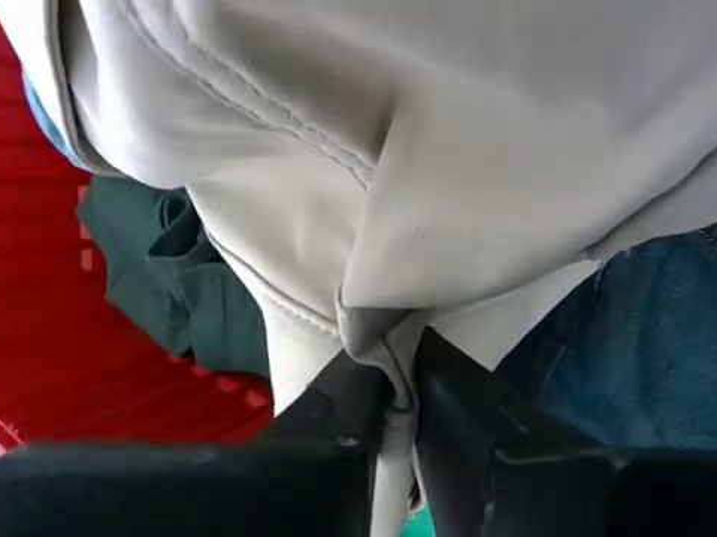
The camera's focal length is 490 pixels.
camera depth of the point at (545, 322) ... 9.9 inches
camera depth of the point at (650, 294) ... 8.3 inches
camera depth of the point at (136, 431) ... 12.9 inches
